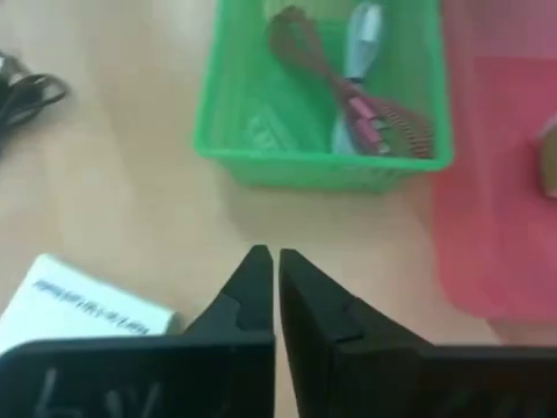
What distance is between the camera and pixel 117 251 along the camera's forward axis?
0.204 metres

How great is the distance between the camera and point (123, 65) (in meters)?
0.257

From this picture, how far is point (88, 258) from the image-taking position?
203mm

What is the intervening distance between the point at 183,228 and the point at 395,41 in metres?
0.168

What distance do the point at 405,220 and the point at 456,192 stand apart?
0.109 feet

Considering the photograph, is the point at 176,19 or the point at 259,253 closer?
the point at 259,253

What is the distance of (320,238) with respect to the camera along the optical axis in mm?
205

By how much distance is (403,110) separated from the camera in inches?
7.71

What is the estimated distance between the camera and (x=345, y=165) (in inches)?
6.72

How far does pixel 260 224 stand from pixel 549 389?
176 mm

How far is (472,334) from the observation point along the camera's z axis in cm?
18.5

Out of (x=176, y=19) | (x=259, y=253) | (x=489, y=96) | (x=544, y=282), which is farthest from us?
(x=176, y=19)

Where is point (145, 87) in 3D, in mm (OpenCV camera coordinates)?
(-91, -82, 249)

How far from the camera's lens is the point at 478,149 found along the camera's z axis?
224 millimetres

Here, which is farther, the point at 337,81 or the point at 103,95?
the point at 103,95

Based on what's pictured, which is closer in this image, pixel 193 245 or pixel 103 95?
pixel 193 245

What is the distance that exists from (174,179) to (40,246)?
3.40 inches

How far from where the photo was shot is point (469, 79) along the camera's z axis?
243mm

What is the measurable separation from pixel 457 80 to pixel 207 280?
0.196 m

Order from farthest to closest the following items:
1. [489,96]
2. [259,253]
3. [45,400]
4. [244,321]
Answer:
[489,96], [259,253], [244,321], [45,400]

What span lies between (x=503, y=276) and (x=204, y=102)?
0.169 metres

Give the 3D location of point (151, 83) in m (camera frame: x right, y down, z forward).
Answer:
(-0.087, -0.086, 0.250)

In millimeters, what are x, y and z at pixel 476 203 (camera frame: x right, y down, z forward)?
(106, -3, 211)
